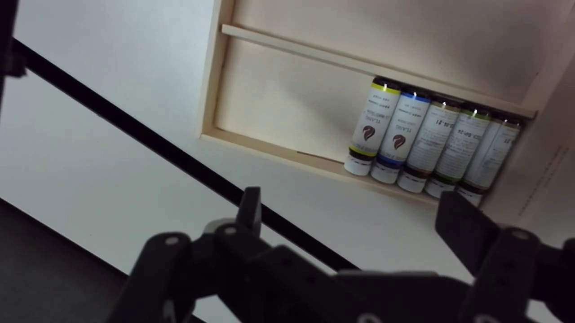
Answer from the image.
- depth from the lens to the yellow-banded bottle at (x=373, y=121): 26cm
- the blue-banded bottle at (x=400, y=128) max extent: 8cm
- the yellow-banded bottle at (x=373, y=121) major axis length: 8cm
